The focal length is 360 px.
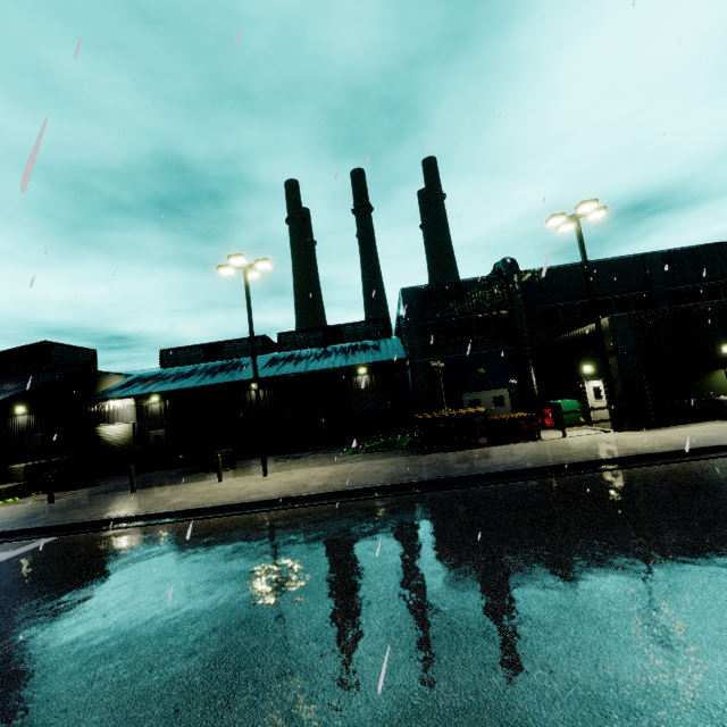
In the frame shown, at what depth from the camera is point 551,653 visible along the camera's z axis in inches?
151

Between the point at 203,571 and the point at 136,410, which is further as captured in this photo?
the point at 136,410

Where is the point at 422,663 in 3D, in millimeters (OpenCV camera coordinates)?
(633, 3250, 3932)

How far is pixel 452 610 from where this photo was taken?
4824 millimetres

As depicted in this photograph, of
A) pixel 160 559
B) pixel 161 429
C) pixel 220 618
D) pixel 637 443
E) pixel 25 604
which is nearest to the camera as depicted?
pixel 220 618

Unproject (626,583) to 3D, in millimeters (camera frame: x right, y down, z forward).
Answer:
(3561, 2976, 4922)

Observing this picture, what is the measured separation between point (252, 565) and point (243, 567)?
6.8 inches

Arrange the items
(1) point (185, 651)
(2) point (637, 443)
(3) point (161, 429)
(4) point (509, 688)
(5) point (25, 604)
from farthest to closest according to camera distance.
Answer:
(3) point (161, 429) → (2) point (637, 443) → (5) point (25, 604) → (1) point (185, 651) → (4) point (509, 688)

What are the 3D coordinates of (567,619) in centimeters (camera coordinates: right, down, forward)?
(243, 306, 434)

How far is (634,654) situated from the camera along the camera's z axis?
3.67 metres

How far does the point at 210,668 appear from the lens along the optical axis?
430 centimetres

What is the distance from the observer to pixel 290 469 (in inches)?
716

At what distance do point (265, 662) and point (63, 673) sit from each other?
106 inches

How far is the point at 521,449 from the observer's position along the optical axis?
47.8 ft

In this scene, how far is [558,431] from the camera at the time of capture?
1938 centimetres

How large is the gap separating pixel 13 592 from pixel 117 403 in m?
26.7

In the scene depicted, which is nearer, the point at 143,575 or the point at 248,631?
the point at 248,631

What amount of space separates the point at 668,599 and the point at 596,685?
1.94m

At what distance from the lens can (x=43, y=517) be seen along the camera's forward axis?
13.5 m

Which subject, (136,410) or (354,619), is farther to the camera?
(136,410)

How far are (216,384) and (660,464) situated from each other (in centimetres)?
2473

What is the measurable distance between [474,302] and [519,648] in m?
22.4

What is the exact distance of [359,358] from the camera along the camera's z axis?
27.1 meters
